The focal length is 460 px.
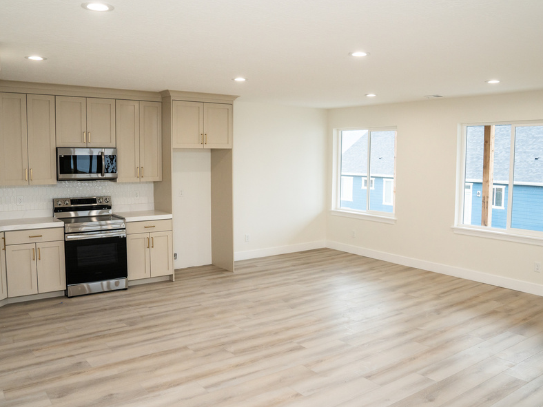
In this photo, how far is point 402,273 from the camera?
652 cm

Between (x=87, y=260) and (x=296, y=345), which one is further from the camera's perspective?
(x=87, y=260)

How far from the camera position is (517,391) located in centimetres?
328

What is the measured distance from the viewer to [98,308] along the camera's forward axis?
504 cm

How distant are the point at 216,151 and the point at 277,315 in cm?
282

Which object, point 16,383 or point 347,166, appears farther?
point 347,166

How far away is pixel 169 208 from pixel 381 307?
2.91 meters

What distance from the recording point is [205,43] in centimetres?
333

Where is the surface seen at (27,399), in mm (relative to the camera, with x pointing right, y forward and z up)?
(-1636, 3155, -1319)

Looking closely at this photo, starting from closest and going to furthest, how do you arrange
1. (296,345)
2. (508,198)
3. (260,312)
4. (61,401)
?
(61,401) < (296,345) < (260,312) < (508,198)

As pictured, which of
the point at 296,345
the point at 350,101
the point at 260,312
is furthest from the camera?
the point at 350,101

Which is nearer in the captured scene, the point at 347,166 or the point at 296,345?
the point at 296,345

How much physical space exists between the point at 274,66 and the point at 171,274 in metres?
3.19

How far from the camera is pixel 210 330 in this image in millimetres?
4414

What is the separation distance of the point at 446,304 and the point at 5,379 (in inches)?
169

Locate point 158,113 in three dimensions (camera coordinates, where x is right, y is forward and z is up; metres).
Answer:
(-1.49, 6.14, 1.19)

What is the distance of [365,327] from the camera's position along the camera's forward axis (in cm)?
449

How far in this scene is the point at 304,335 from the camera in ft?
14.1

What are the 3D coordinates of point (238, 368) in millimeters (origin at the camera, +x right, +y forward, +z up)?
(-254, 3636, -1287)

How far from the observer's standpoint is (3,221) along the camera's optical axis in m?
5.24

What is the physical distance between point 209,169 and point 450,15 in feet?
15.5

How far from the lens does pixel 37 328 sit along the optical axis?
4.46m

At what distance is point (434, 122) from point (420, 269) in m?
2.12
